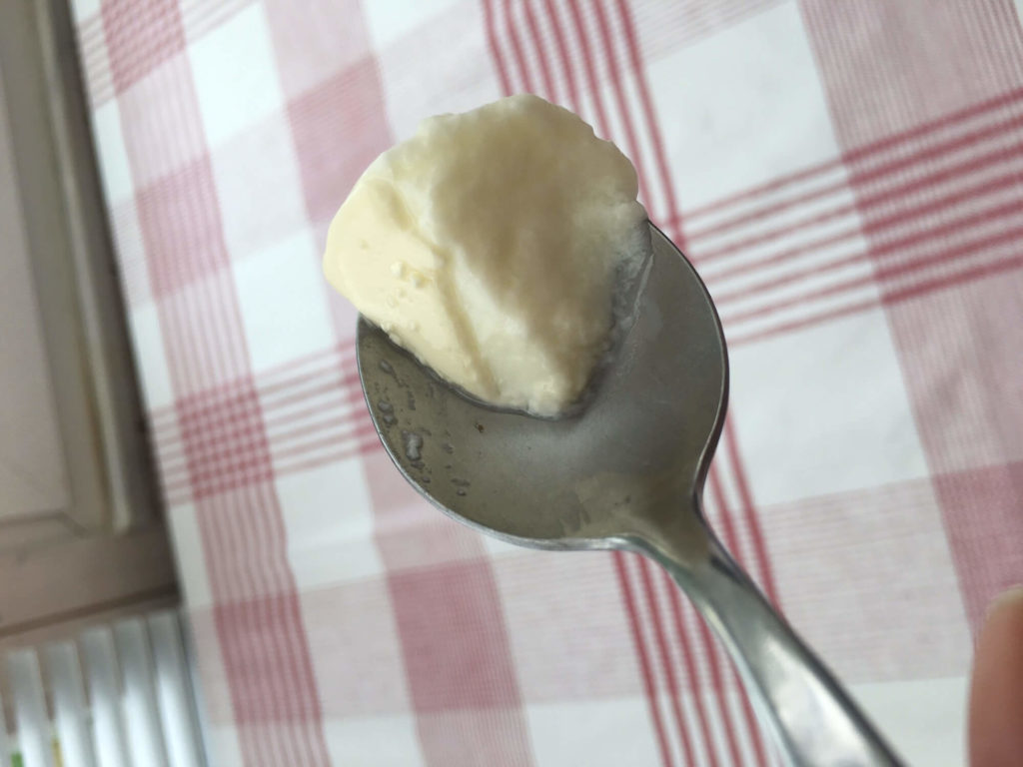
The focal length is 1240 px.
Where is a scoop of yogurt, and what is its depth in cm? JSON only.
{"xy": [496, 249], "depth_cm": 13.2}
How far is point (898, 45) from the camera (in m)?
0.186
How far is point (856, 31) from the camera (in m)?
0.188
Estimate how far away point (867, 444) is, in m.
0.193
